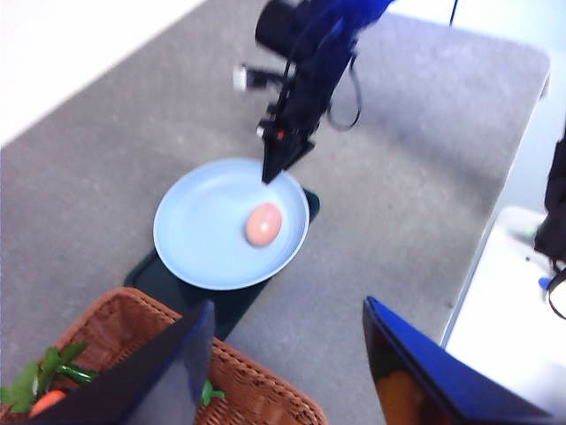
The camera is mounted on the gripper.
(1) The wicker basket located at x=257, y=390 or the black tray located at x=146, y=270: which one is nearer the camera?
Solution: The nearer one is the wicker basket.
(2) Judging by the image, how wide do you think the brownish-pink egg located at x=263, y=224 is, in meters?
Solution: Close to 0.048 m.
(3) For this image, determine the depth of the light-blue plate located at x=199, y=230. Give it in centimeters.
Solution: 58.7 cm or so.
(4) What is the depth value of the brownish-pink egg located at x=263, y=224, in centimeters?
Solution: Its depth is about 55.0 cm.
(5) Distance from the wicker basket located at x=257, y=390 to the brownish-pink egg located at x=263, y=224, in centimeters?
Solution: Roughly 21.6 cm.
